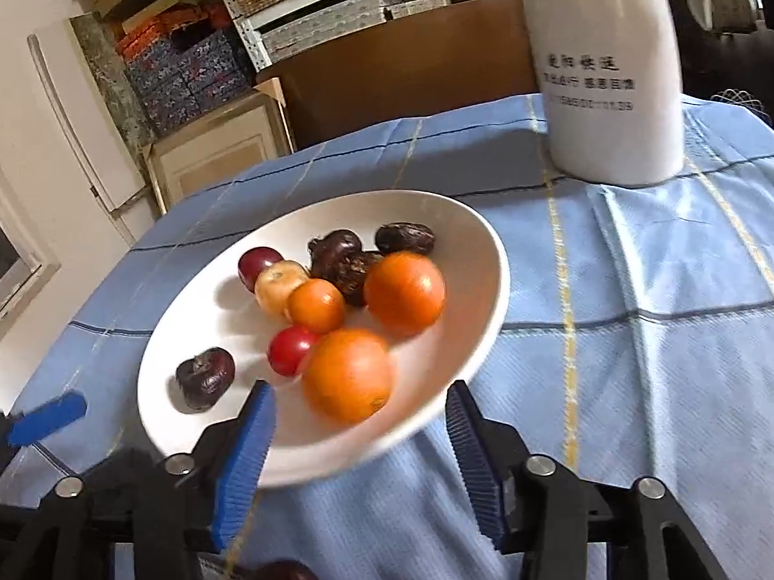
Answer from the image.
width of the larger-looking orange fruit @ (347, 374) (m) ... 0.042
nearest pick (the white plate @ (215, 311), the white jug @ (596, 7)) ... white jug
